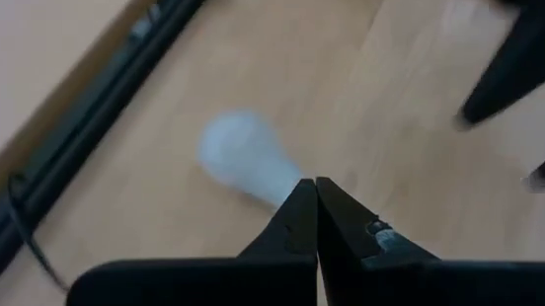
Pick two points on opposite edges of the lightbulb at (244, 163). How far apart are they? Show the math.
True size ~ 5.8 cm
Endpoints: (223, 185), (274, 134)
Size in pixels = sqrt((274 - 223)**2 + (185 - 134)**2) = 72 px
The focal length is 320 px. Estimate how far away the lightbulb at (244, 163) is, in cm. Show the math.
Depth = focal length * true size / size in pixels = 320 * 5.8 / 72 = 25.8 cm
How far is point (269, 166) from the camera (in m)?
0.251
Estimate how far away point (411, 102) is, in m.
0.269
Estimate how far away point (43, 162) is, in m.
0.246
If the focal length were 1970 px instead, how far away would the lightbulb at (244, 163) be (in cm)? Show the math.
Depth = focal length * true size / size in pixels = 1970 * 5.8 / 72 = 158.7 cm
